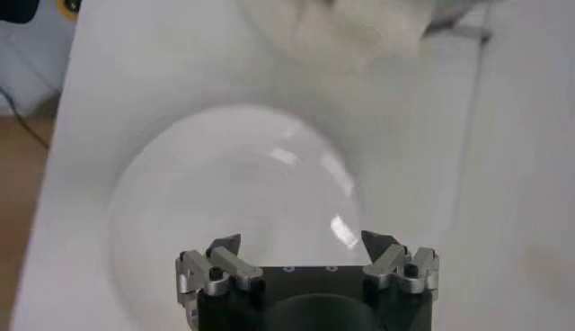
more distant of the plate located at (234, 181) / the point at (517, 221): the point at (517, 221)
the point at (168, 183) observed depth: 33.9 cm
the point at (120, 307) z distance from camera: 32.2 cm
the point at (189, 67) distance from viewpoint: 35.5 cm
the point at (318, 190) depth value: 40.8 cm
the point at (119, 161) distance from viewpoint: 33.1 cm
